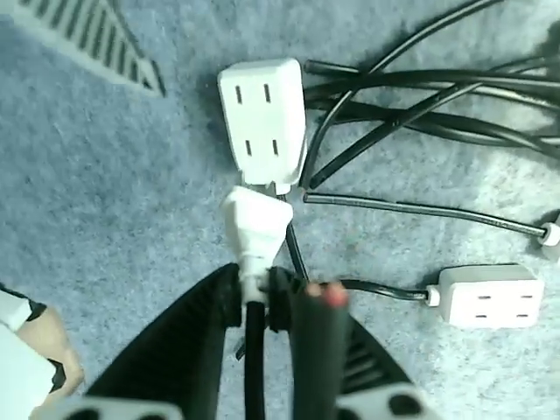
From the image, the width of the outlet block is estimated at 3 cm.
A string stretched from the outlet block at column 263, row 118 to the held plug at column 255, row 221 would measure 4 cm.
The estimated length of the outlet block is 5 cm.
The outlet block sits 16 cm from the camera.
